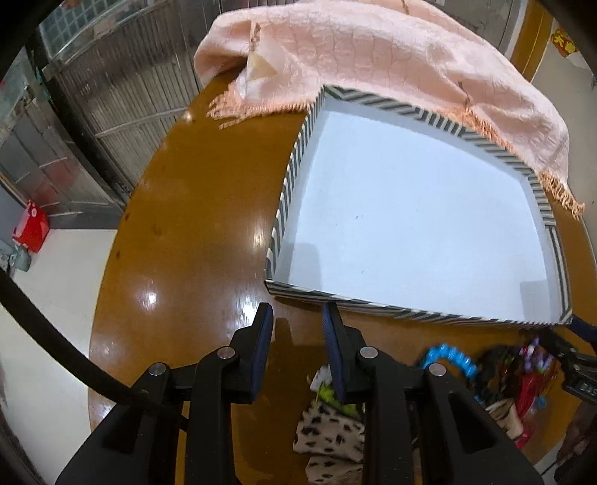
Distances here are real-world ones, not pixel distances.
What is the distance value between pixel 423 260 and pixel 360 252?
5.4cm

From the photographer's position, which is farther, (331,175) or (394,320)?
(331,175)

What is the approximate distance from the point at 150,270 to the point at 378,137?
0.847ft

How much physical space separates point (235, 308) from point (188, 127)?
23.2 cm

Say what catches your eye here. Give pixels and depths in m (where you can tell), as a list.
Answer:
- blue bead bracelet [453,356]
- pink fringed cloth [373,56]
- leopard-print scrunchie [328,433]: 0.108 m

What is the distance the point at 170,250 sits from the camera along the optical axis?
0.549ft

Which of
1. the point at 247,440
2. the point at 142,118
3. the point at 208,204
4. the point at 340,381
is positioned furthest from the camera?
the point at 142,118

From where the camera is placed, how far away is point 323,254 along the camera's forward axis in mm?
162

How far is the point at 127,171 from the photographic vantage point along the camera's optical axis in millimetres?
896

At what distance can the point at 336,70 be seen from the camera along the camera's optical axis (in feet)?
0.842

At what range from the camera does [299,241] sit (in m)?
0.165

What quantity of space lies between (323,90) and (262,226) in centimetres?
17.2

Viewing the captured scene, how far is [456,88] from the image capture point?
0.784ft

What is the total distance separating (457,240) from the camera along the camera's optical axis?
170mm

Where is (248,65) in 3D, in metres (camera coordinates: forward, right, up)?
(0.206, -0.061, 0.225)

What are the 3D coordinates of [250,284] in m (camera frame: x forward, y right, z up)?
(0.158, -0.034, -0.024)

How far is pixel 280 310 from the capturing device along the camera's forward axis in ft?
0.493

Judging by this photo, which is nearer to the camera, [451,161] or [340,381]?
[340,381]
